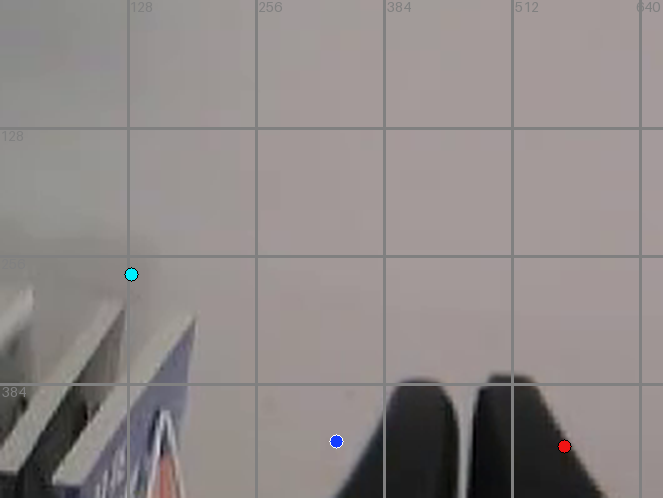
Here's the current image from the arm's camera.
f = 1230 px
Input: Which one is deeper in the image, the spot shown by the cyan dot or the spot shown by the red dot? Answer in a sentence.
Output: Of the spot shown by the red dot and the spot shown by the cyan dot, the more distant from the viewpoint is the spot shown by the cyan dot.
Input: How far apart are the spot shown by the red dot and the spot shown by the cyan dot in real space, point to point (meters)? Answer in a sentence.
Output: The 3D distance between the spot shown by the red dot and the spot shown by the cyan dot comes to 0.644 metres.
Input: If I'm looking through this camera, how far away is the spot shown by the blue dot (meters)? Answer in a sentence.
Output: In this image, the depth of the spot shown by the blue dot is roughly 0.751 metres.
